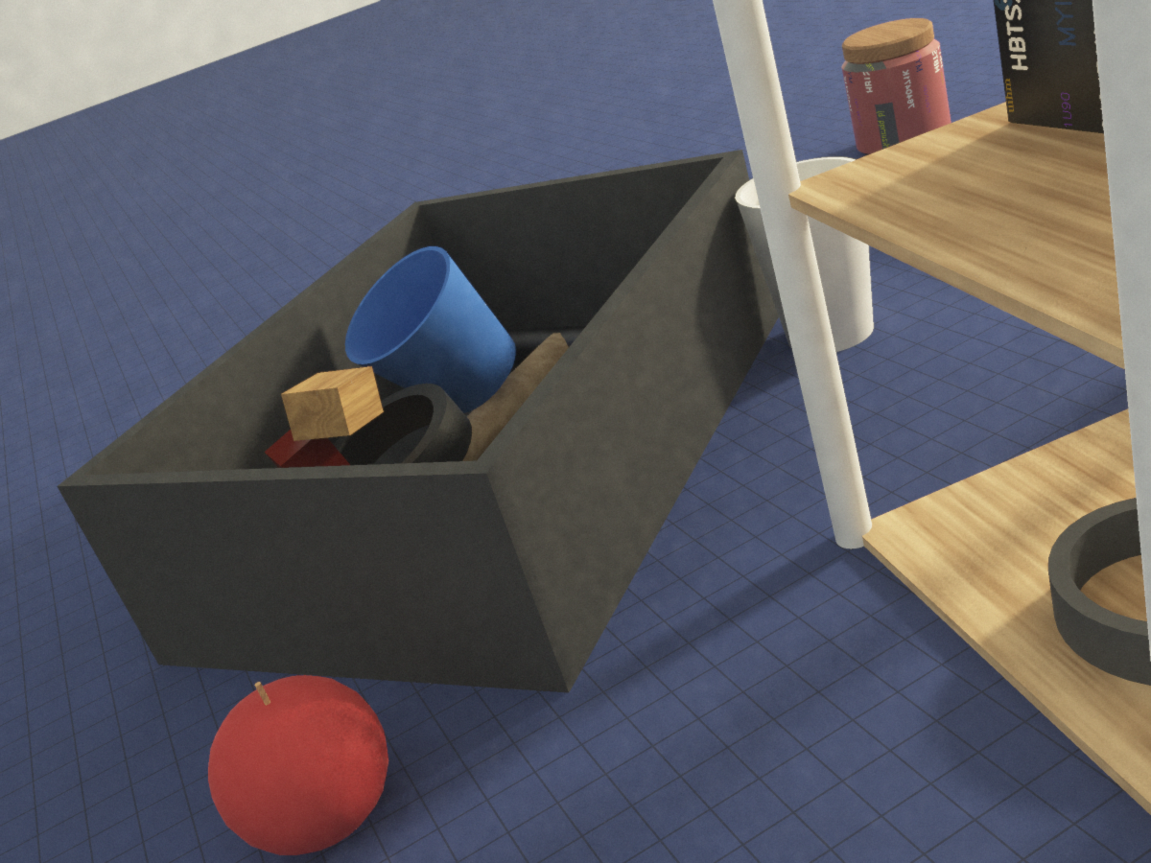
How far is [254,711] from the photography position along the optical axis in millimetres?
490

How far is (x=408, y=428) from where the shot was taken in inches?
28.57

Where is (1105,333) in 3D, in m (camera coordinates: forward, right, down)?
(0.331, 0.145, -0.027)

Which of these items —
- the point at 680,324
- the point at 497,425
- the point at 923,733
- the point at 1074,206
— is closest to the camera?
the point at 1074,206

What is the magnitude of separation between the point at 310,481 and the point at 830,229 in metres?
0.354

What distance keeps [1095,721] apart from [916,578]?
4.47 inches

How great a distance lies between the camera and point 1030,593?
1.678 feet

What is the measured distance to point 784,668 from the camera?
52.4 centimetres

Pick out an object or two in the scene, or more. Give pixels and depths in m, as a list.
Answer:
- block [332,404]: 0.645 m

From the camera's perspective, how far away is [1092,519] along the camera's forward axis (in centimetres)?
50.4

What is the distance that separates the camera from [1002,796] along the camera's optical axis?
43.2cm

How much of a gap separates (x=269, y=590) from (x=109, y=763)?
12.0cm

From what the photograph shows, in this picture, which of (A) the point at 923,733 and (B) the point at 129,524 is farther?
(B) the point at 129,524

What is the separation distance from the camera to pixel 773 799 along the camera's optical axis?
0.462 metres

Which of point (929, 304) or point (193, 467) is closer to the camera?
point (193, 467)

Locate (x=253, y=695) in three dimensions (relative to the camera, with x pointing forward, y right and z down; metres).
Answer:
(0.503, -0.134, 0.110)

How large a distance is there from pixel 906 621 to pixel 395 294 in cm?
41.4

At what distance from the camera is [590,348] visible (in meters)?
0.584
